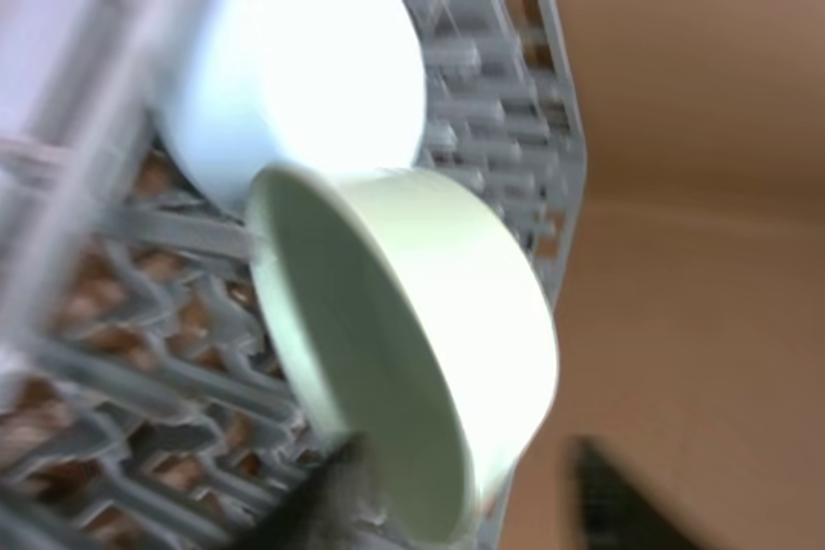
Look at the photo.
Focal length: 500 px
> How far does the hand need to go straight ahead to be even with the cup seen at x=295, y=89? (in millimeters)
105
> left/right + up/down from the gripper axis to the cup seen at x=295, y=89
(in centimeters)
left 5.8 and up 5.9
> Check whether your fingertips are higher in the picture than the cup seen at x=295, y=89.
no
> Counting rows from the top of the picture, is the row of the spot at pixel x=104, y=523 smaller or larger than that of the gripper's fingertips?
larger
